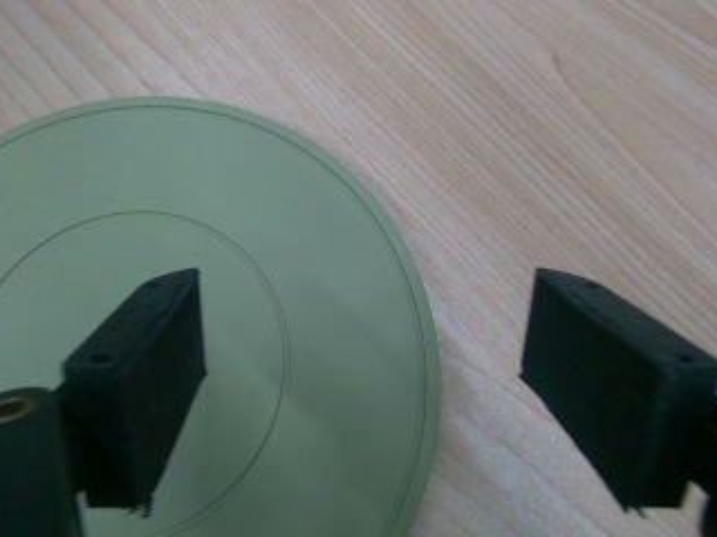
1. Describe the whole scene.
A flat, round green object lies on a light wood-grain surface, partly cut off by the edge of the picture. Two dark gripper fingers reach into view from the left and right, with nothing held between them.
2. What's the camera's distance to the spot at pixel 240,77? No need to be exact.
approximately 0.16 m
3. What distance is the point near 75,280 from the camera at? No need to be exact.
approximately 0.13 m
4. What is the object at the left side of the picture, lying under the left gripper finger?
A flat, round green mat or plate.
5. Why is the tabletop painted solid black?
It isn't black; it's light wood-grain.
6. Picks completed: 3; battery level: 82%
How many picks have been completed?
3 picks
